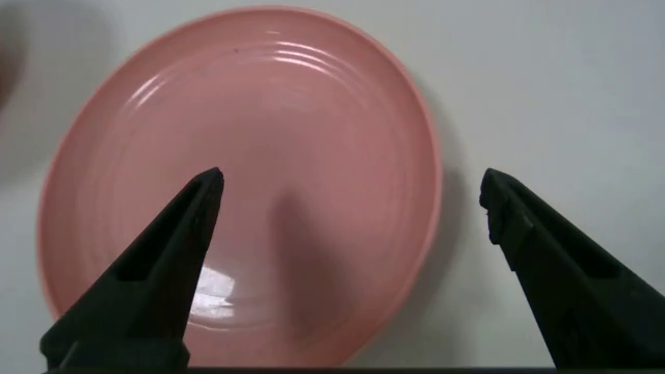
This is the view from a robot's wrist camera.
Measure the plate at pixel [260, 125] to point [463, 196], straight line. Estimated: 10.0 cm.
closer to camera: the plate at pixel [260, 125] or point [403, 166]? The closer one is point [403, 166].
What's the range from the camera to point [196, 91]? Approximately 17.8 cm.
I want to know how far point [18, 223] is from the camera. Around 17.3 cm.
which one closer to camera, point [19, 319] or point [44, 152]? Point [19, 319].
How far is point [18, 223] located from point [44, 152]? That's roughly 4.0 cm.
